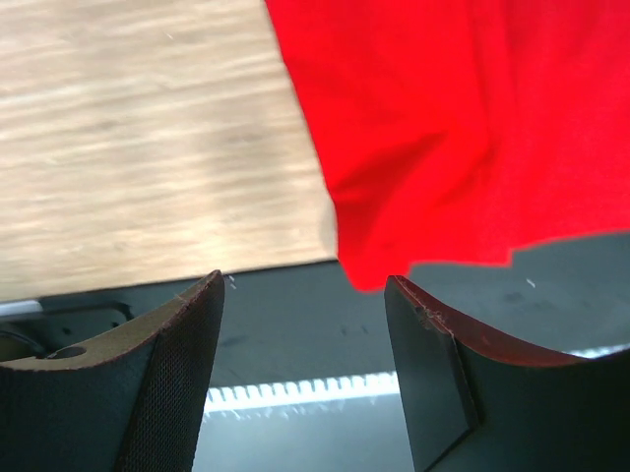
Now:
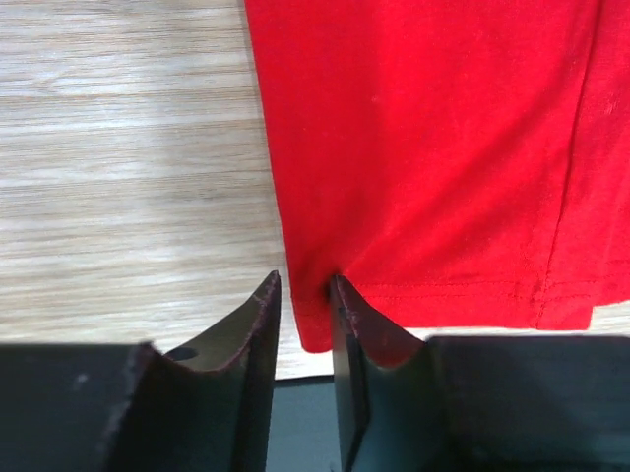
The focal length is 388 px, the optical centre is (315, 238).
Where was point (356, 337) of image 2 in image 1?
on the gripper
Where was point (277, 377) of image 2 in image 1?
[300, 259]
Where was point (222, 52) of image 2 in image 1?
[250, 55]
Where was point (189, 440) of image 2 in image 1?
on the gripper
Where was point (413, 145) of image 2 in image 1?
[361, 94]
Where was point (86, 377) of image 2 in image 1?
on the gripper
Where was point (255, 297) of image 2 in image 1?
on the gripper
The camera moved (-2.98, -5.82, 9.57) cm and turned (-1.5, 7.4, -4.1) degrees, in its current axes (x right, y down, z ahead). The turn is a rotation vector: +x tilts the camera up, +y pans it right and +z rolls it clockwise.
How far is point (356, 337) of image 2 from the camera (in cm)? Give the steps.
Same point in image 1: it moves with the camera, so can't triangulate
Depth ≈ 8.8 cm
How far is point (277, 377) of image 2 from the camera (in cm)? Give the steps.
Same point in image 1: (300, 259)
Lens distortion: small
Corrected for the turn = (300, 259) rotated by (1.5, -7.4, 4.1) degrees = (248, 246)
Shift in y = 246 - 377 = -131 px
Pixels from centre = 246 - 238 = 8 px
Depth = (focal length * move down - pixels from centre * move ahead) / shift = (388 * (-5.82) - 8 * 9.57) / (-131) = (-2258.16 - 76.56) / (-131) = -2334.72 / (-131) = 17.8 cm
